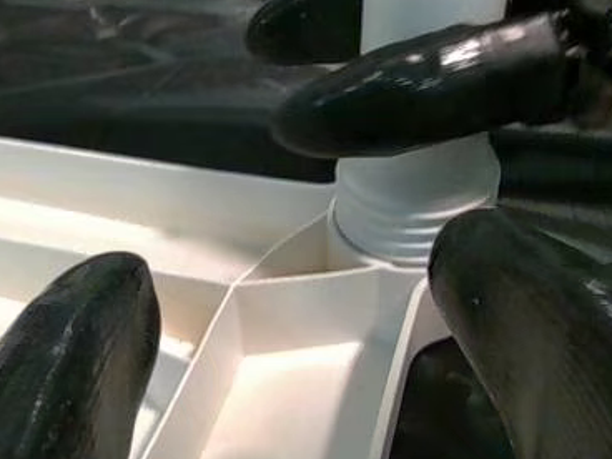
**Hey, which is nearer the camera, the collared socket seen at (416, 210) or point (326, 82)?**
point (326, 82)

